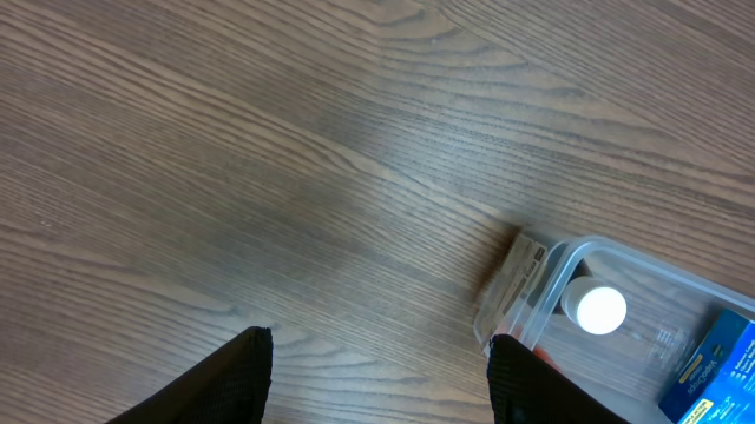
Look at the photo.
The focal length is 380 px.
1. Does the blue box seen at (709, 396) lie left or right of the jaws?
right
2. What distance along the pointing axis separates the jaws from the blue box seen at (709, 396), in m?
0.152 metres
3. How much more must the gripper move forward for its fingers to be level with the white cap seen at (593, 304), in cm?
10.3 centimetres
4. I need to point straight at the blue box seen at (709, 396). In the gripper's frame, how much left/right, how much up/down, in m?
right by 0.283 metres, down by 0.211 metres
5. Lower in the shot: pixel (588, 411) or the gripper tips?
pixel (588, 411)
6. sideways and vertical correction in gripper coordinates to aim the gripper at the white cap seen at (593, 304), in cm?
right by 12.4 centimetres, down by 7.1 centimetres
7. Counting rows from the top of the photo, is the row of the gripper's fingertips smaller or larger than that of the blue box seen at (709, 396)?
smaller
